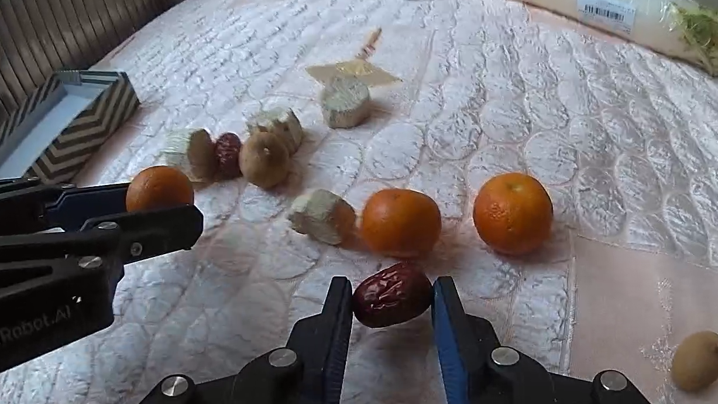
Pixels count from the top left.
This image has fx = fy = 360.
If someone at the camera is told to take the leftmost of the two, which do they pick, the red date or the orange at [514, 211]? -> the red date
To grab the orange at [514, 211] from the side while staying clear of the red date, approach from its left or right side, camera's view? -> right
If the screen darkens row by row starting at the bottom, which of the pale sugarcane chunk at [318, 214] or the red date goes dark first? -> the red date
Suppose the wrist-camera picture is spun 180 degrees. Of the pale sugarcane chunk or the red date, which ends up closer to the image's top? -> the red date
